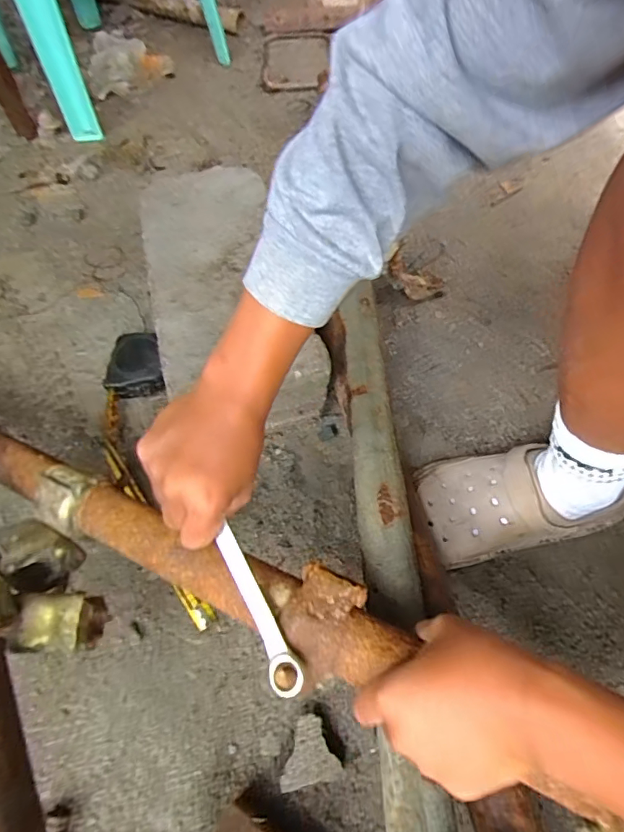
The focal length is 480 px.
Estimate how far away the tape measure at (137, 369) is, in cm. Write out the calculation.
Edges: (134, 332), (134, 398)
Physical span ≈ 9.1 cm
Apparent span = 398 - 332 = 66 px
Distance from the camera = focal length × physical span / apparent span = 480 × 9.1 / 66 = 66.2 cm
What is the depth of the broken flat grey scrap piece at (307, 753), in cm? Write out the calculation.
Edges: (311, 713), (311, 786)
Physical span ≈ 6.8 cm
Apparent span = 786 - 713 = 73 px
Distance from the camera = focal length × physical span / apparent span = 480 × 6.8 / 73 = 44.7 cm
